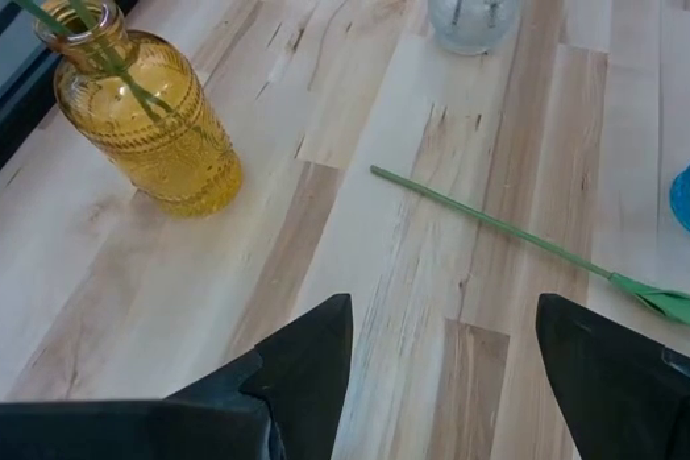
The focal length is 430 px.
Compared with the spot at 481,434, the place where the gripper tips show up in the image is higher.
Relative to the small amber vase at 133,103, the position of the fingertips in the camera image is lower.
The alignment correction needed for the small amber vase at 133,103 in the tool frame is 14.2 centimetres to the left and 4.8 centimetres up.
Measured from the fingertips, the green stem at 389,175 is 20.2 centimetres away.
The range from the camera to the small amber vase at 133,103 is 20.4 centimetres.
